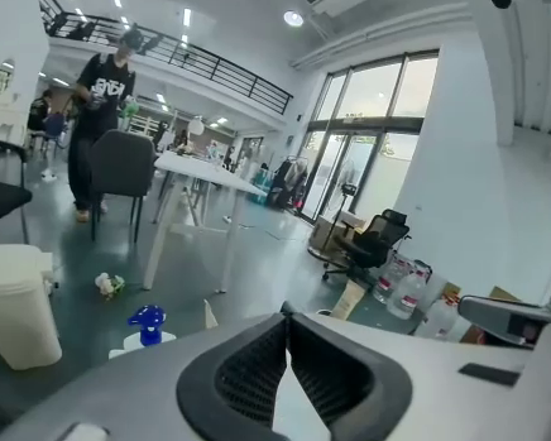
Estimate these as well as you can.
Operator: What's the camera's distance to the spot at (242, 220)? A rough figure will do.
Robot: approx. 2.93 m
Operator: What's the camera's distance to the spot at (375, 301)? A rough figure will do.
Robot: approx. 1.82 m
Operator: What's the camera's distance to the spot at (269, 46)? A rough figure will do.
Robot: approx. 4.60 m
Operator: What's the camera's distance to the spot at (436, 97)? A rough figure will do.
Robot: approx. 2.09 m
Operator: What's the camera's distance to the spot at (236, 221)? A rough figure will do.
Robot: approx. 1.11 m
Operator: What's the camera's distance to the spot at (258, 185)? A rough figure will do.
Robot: approx. 4.73 m
